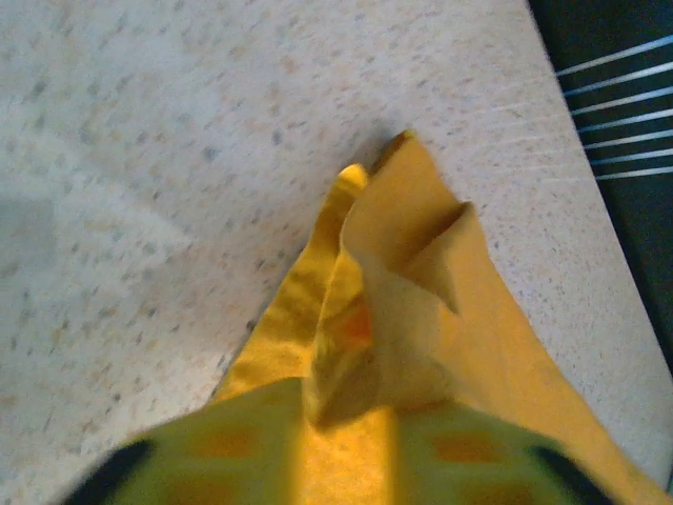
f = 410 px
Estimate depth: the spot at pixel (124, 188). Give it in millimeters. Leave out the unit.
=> 114
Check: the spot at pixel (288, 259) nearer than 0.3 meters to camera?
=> yes
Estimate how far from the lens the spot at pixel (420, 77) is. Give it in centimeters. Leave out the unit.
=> 19.4
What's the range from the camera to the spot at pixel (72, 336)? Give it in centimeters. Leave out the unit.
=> 10.7
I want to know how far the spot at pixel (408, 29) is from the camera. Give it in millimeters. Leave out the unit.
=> 187
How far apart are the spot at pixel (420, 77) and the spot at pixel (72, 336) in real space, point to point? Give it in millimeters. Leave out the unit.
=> 175
